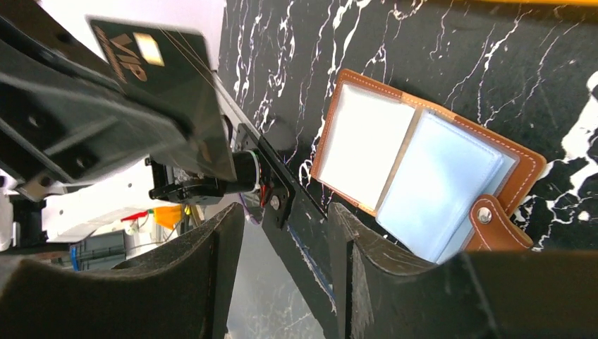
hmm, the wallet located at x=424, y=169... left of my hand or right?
Right!
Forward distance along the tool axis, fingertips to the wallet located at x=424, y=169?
About 5.2 cm along the axis.
